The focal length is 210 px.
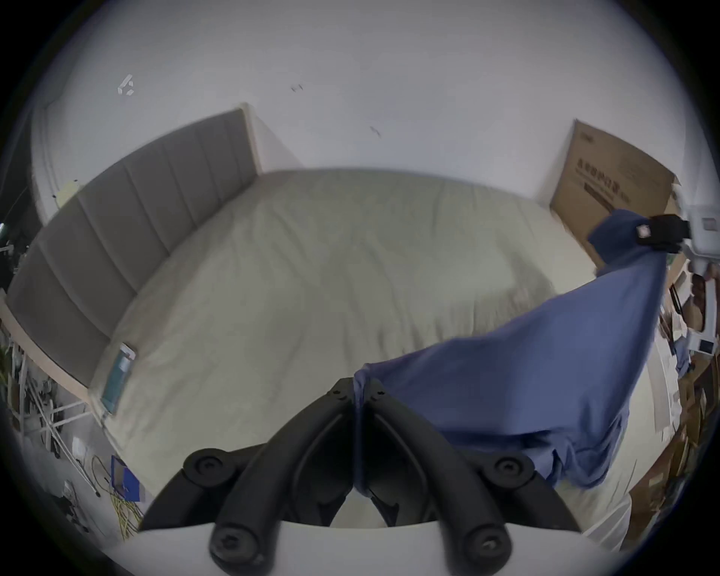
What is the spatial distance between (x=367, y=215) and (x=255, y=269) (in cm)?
31.9

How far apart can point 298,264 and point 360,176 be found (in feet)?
1.775

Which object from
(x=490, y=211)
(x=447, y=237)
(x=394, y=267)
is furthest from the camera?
(x=490, y=211)

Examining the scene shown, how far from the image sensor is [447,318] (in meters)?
0.334

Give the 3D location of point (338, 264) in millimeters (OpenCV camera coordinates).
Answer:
(-44, -48, 420)

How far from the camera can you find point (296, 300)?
0.362m

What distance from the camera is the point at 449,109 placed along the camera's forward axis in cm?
60.8

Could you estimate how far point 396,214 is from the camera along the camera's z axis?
553 mm

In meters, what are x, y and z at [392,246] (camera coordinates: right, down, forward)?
(0.070, -0.093, 0.458)

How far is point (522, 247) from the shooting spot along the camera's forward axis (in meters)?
0.475

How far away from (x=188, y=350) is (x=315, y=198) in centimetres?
55.5

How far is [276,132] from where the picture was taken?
2.548 feet

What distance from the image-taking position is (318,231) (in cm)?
50.1

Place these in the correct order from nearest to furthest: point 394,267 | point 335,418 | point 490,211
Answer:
point 335,418 < point 394,267 < point 490,211

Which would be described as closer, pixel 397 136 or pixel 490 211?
pixel 490 211

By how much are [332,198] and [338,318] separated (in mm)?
440

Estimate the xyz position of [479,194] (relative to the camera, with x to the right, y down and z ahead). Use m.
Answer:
(0.465, -0.368, 0.697)

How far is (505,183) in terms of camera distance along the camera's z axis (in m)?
0.773

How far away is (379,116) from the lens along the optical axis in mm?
689

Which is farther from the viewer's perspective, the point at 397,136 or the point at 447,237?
the point at 397,136

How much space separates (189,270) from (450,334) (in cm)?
60.2

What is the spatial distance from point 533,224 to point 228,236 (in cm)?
99.4

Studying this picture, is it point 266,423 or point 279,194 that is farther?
point 279,194
